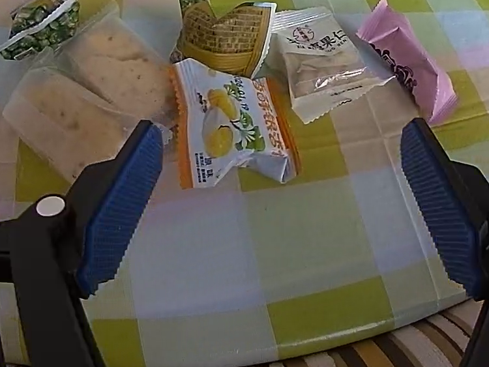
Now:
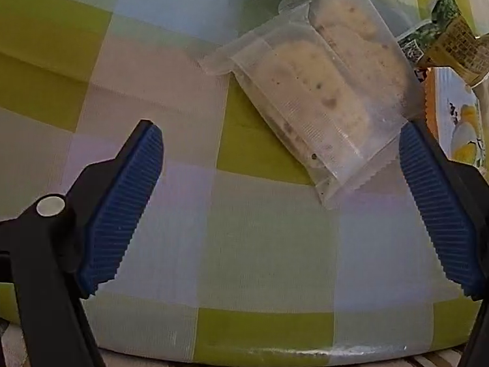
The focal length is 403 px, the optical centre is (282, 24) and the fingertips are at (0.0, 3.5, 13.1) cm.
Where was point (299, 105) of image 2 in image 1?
[52, 135]
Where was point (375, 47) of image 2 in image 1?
[133, 64]
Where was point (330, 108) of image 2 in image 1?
[74, 131]
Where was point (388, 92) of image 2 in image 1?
[145, 101]
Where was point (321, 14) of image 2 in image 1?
[75, 53]
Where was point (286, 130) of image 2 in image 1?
[48, 158]
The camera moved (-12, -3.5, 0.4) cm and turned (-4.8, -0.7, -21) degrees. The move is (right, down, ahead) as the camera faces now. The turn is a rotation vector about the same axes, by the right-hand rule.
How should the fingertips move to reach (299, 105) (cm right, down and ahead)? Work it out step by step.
Same point in image 1: (52, 135)
Lens distortion: too large to triangulate
Depth by eye ~ 15.5 cm
Right of the camera = (x - centre x) * depth / focal length = (299 - 282) * 15.5 / 403 = 0.7 cm
Down from the camera = (y - centre y) * depth / focal length = (105 - 24) * 15.5 / 403 = 3.1 cm
From the fingertips = (right, down, depth) - fingertips = (0.7, 3.1, 15.5) - (0.0, 3.5, 13.1) = (0.7, -0.4, 2.4) cm
Between the fingers? no
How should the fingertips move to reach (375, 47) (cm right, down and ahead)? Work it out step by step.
Same point in image 1: (133, 64)
Lens distortion: small
With the camera's turn undone = (133, 64) rotated by (4.8, 0.7, 21) degrees = (140, -24)
Parallax in x = 140 - 375 = -235 px
Pixels from centre = 140 - 282 = -142 px
Depth = (focal length * move right - pixels from centre * move ahead) / parallax = (403 * (-12) - (-142) * 0.4) / (-235) = (-4836 - (-56.8)) / (-235) = -4779.2 / (-235) = 20.3 cm
Right of the camera = (x - centre x) * depth / focal length = (375 - 282) * 20.3 / 403 = 4.7 cm
Down from the camera = (y - centre y) * depth / focal length = (47 - 24) * 20.3 / 403 = 1.2 cm
From the fingertips = (right, down, depth) - fingertips = (4.7, 1.2, 20.3) - (0.0, 3.5, 13.1) = (4.7, -2.3, 7.2) cm
Between the fingers? no
